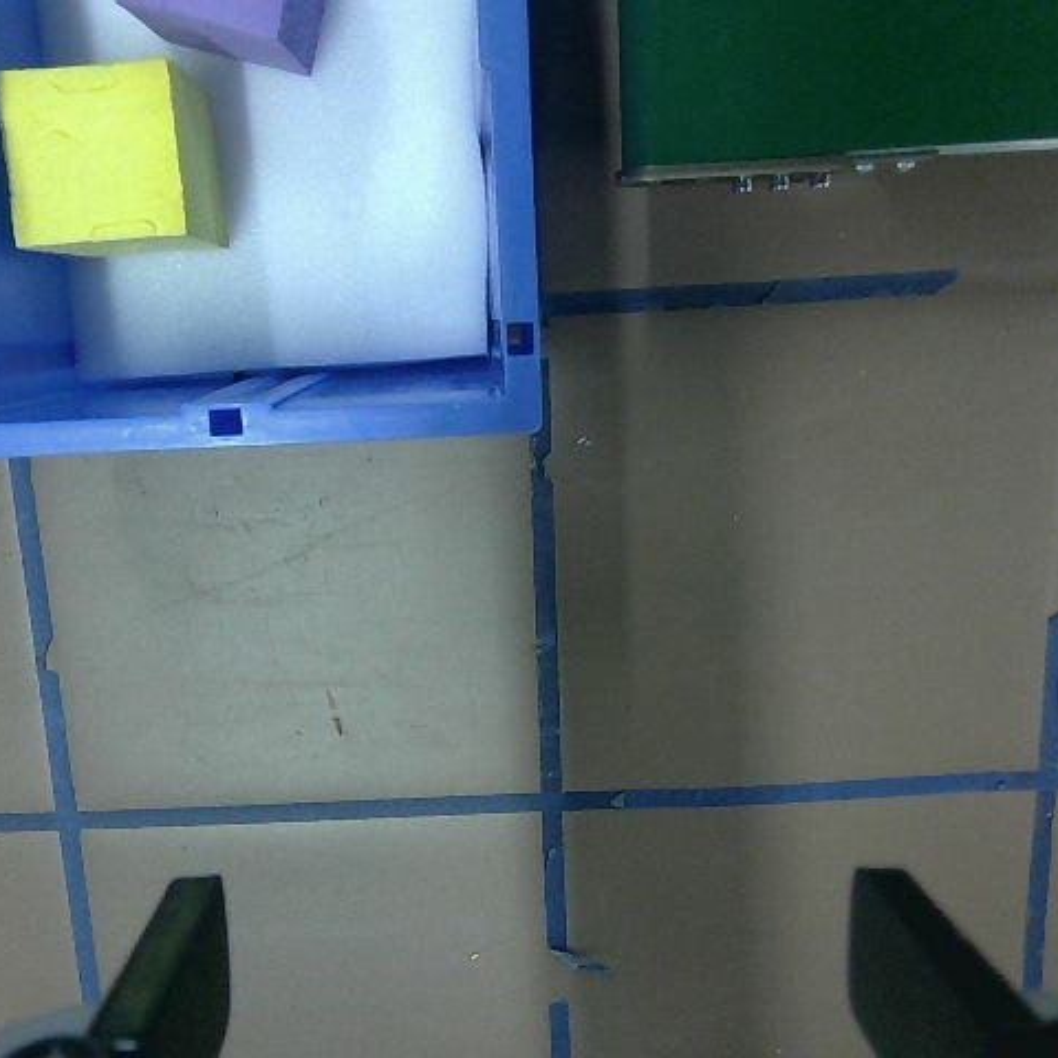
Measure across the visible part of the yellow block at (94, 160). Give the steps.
Physical size ≈ 7.7 cm
Edge pixels: (7, 168), (215, 150)
Size in the image = sqrt((215 - 7)^2 + (168 - 150)^2) = 209 px
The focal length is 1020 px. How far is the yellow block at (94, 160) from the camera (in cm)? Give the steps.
Depth = focal length * physical size / size in the image = 1020 * 7.7 / 209 = 37.6 cm
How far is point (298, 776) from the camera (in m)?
0.503
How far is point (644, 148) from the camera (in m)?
0.374
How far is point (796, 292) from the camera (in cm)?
44.3
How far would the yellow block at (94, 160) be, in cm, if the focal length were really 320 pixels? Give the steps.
Depth = focal length * physical size / size in the image = 320 * 7.7 / 209 = 11.8 cm
